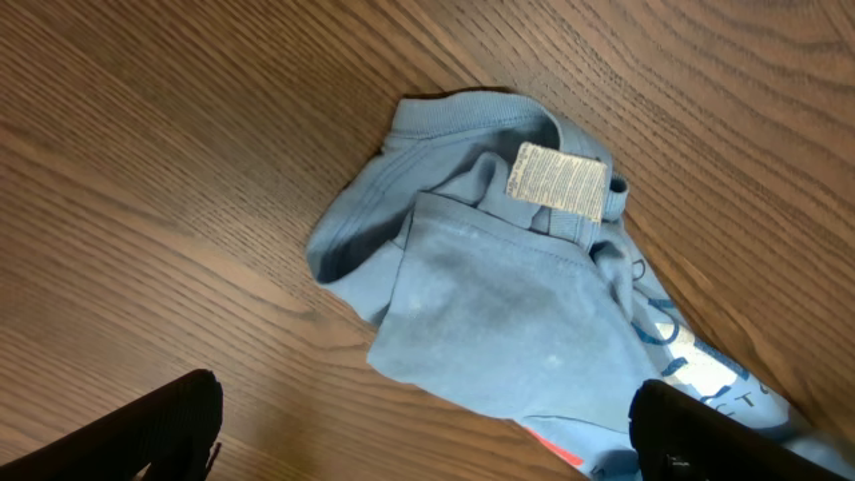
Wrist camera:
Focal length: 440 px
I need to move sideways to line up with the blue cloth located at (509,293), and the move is 1.6 inches right.
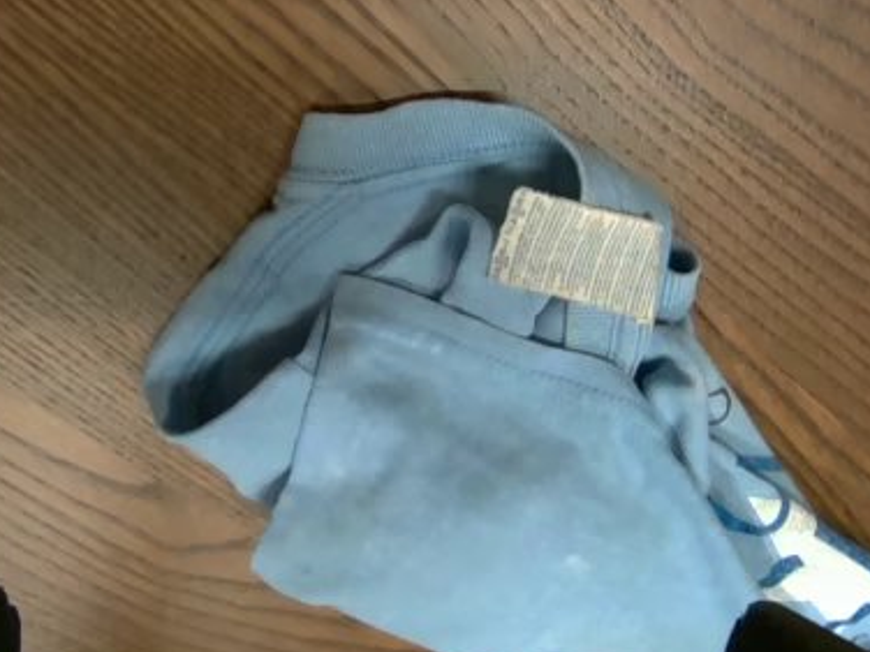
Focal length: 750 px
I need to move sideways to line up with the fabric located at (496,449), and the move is 1.4 inches right.
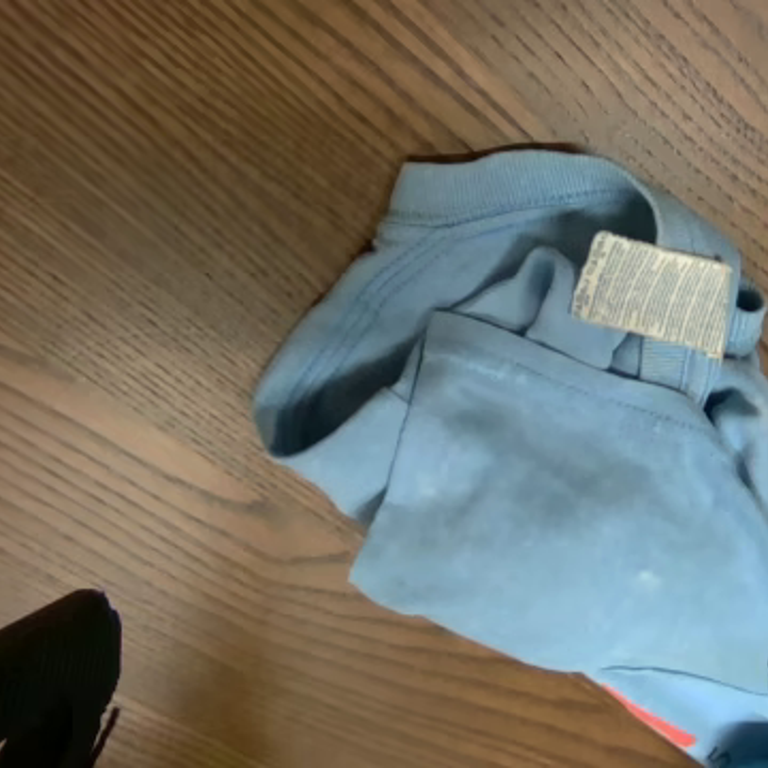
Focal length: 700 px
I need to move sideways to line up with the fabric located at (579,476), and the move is 1.6 inches right.
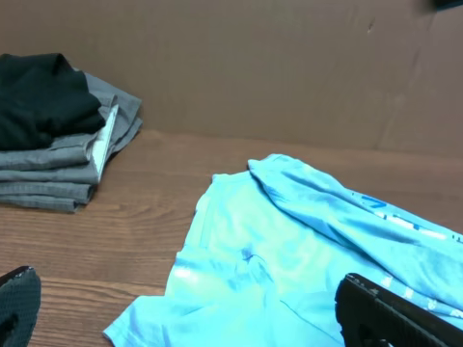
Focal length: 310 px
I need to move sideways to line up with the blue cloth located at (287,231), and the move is 4.7 inches right.
